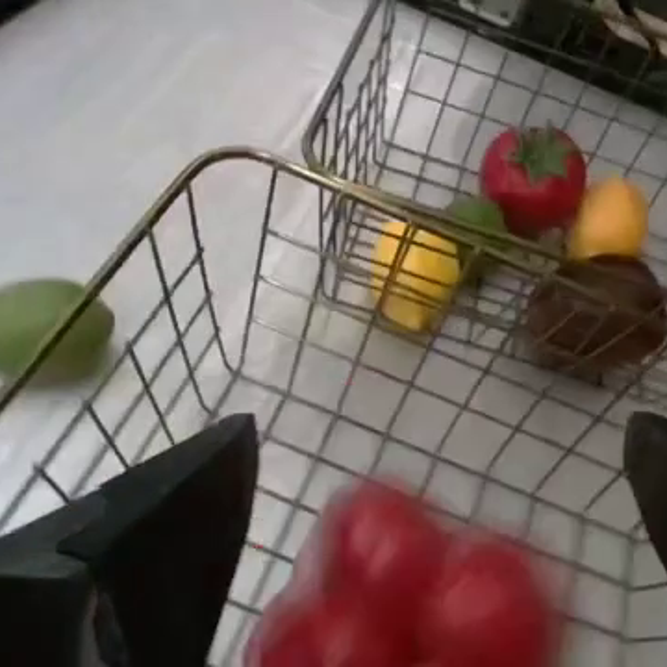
Is the gripper to the left of the red tomato seen at (532, 165) in the image? Answer yes or no.

yes

left/right distance from the fingertips to the lemon seen at (610, 228)
Report lengths in centimetres. Use signs: + is left.

-12

Compute the distance along the gripper's forward axis from the finger tips to the red tomato seen at (532, 165). Report lengths in centimetres.

27

